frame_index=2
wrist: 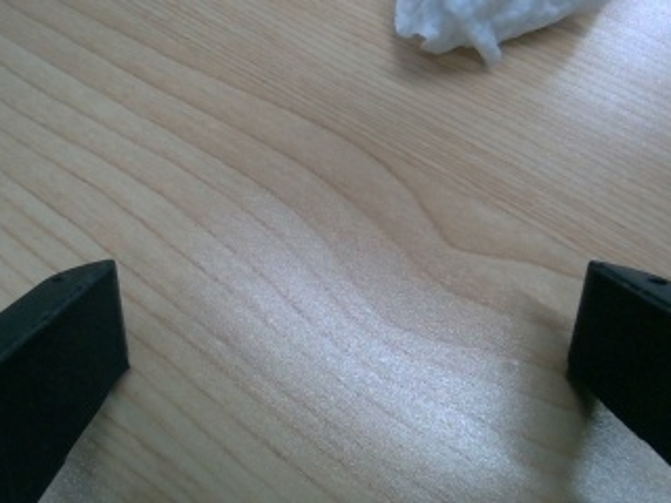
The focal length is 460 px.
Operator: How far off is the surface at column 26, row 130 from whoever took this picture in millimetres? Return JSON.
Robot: {"result_mm": 120}
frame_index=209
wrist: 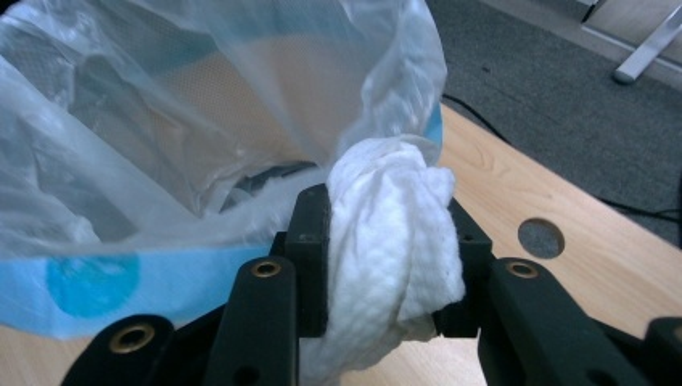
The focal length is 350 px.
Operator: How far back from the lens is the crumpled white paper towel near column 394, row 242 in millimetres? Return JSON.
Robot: {"result_mm": 79}
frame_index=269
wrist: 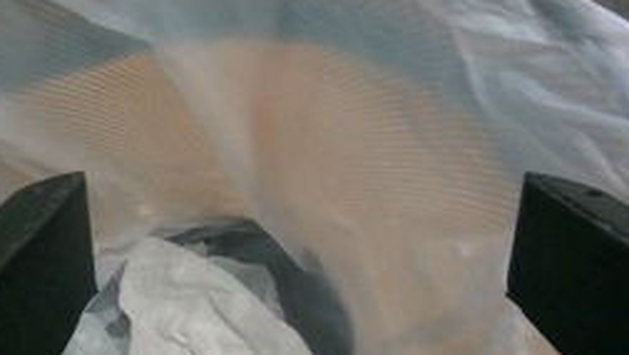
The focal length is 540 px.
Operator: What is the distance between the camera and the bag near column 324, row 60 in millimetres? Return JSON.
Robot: {"result_mm": 222}
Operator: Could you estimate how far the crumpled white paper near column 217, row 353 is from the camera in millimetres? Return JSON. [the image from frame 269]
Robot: {"result_mm": 313}
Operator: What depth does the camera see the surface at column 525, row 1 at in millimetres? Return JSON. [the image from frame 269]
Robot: {"result_mm": 151}
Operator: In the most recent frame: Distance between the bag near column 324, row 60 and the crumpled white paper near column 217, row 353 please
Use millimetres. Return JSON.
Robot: {"result_mm": 187}
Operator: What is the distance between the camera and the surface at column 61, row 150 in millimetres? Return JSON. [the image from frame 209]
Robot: {"result_mm": 200}
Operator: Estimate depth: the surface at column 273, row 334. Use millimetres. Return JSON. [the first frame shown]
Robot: {"result_mm": 100}
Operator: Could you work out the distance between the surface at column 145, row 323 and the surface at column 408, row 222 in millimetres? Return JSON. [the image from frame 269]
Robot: {"result_mm": 171}
